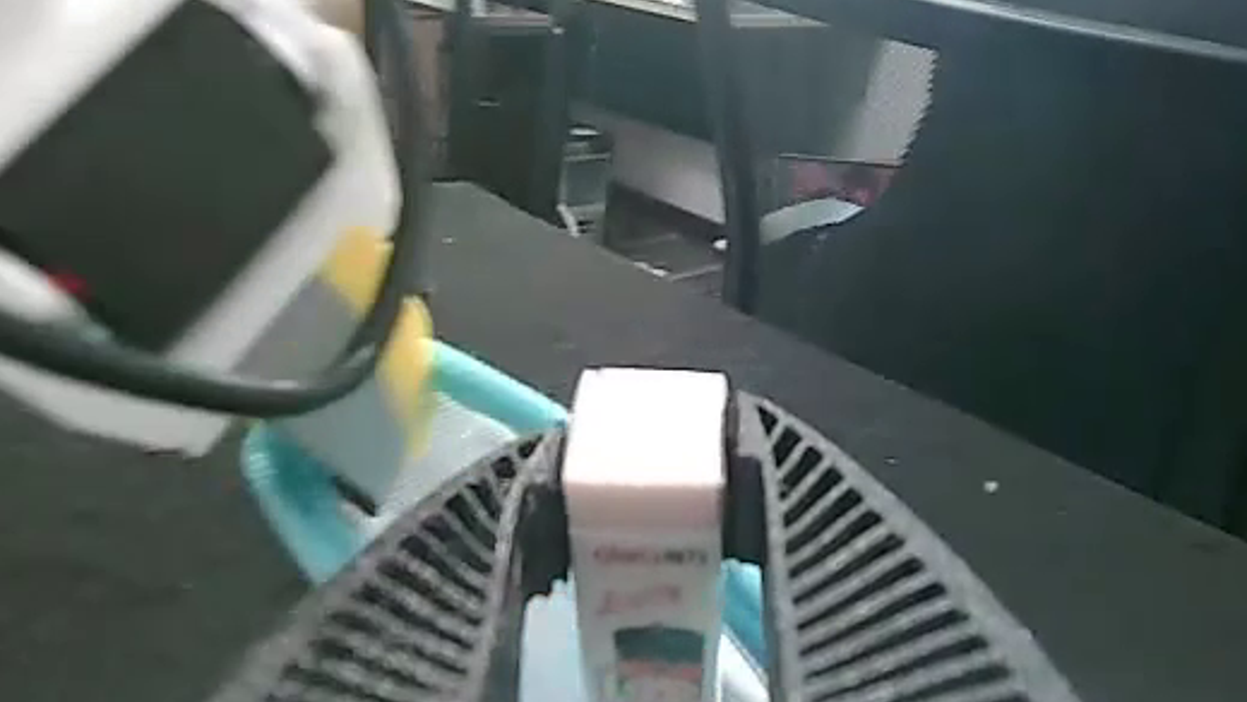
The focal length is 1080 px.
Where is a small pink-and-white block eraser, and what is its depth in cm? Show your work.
Location: (642, 474)
Endpoints: (576, 581), (720, 586)
Size in pixels = sqrt((720 - 576)^2 + (586 - 581)^2) = 144 px
Actual size ≈ 1.7 cm
Distance from the camera = focal length * actual size / size in pixels = 1080 * 1.7 / 144 = 12.8 cm
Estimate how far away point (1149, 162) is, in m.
0.629
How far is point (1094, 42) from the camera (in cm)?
61.6
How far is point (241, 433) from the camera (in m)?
0.406
